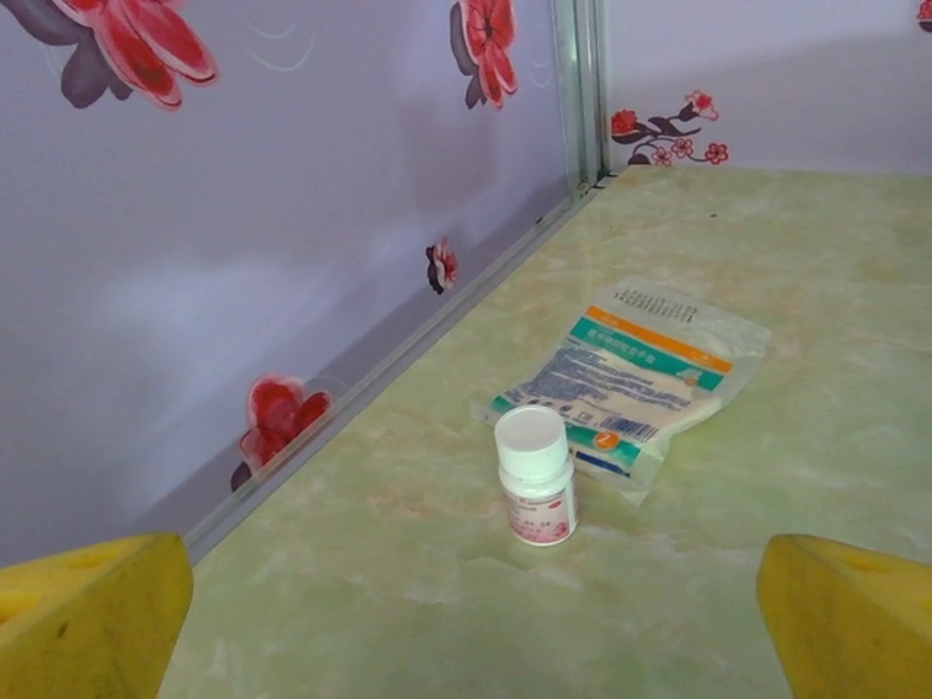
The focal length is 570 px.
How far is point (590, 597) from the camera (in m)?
0.20
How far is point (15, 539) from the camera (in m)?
0.26
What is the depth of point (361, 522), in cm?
25.0
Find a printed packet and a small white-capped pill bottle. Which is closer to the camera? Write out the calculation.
Printed packet: pixel (651, 360), depth ≈ 29.0 cm
Small white-capped pill bottle: pixel (535, 462), depth ≈ 19.9 cm
Comparison: 19.9 < 29.0
Answer: small white-capped pill bottle
